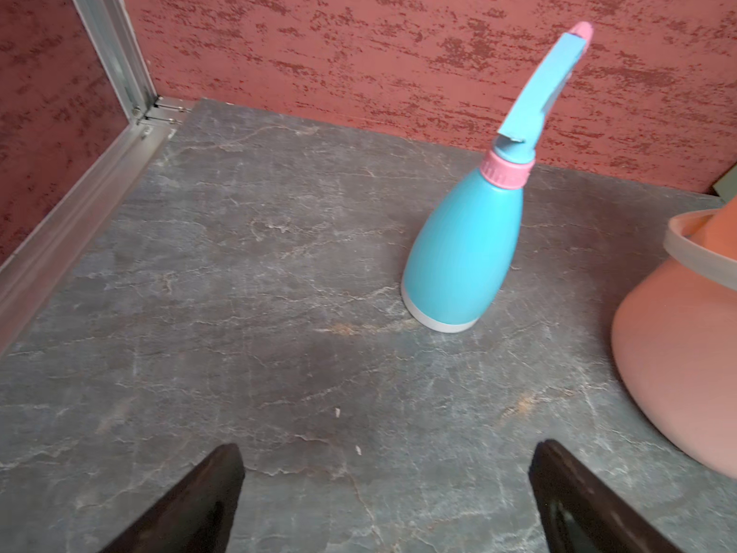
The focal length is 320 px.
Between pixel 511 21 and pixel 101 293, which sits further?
pixel 511 21

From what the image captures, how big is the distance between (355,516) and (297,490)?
4.1cm

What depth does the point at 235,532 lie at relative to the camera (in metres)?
0.197

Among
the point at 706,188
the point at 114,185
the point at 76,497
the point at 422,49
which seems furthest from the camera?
the point at 706,188

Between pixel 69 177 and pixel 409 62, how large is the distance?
0.428 m

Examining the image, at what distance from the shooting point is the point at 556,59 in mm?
166

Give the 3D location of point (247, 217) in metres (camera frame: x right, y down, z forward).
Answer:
(-0.123, -0.057, 0.339)

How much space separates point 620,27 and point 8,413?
656 millimetres

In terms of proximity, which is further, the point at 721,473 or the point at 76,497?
the point at 721,473

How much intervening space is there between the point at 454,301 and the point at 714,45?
0.463 metres

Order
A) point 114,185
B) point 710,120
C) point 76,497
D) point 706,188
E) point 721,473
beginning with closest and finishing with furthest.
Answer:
point 76,497
point 721,473
point 114,185
point 710,120
point 706,188

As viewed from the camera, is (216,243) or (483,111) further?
(483,111)

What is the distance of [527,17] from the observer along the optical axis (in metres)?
0.364

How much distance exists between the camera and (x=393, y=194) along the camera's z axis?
1.273 ft

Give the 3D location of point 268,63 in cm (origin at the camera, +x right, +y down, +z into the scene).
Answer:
(-13.0, -26.4, 43.1)

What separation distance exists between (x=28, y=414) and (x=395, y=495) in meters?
0.245

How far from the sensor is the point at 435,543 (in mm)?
203

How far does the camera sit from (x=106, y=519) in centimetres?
19.6

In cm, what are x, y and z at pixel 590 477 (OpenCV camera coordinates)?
(5.3, 4.5, 7.3)

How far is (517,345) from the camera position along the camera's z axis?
11.45 inches

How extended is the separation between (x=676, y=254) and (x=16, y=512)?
1.407ft

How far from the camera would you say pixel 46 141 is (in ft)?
1.172

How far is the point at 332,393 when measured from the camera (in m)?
0.249
